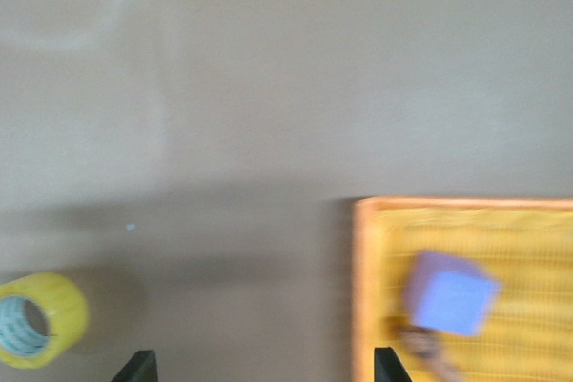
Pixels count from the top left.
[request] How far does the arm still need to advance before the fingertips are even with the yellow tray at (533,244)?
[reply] roughly 23.3cm
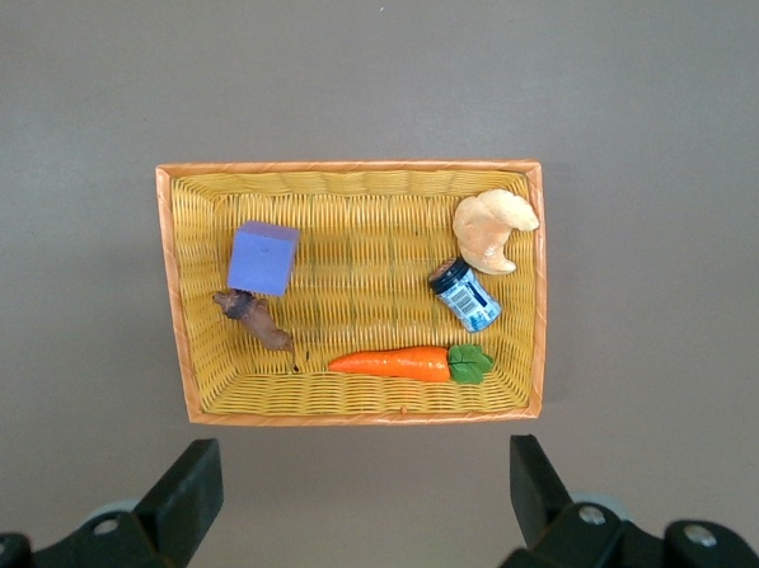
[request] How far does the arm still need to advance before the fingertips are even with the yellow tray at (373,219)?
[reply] roughly 41.2cm
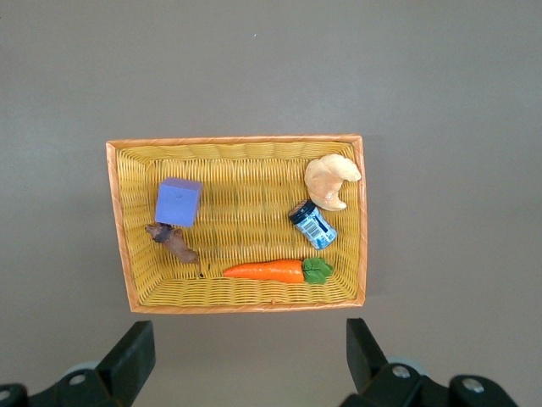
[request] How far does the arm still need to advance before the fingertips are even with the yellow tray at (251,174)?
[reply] roughly 41.2cm
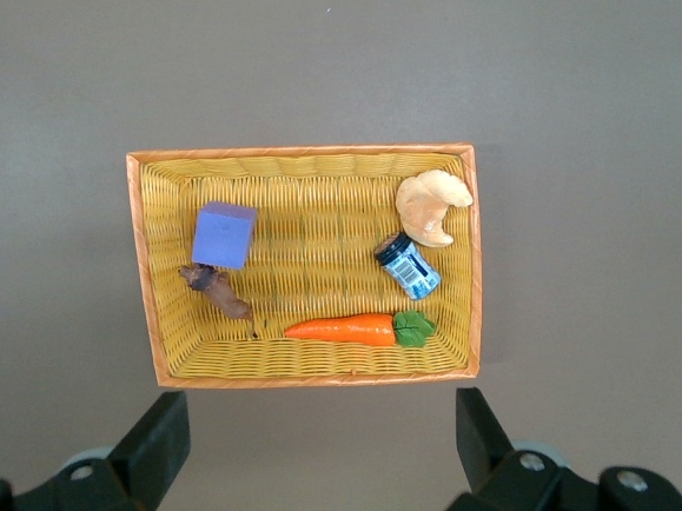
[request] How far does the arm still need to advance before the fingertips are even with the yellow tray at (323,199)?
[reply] roughly 42.3cm
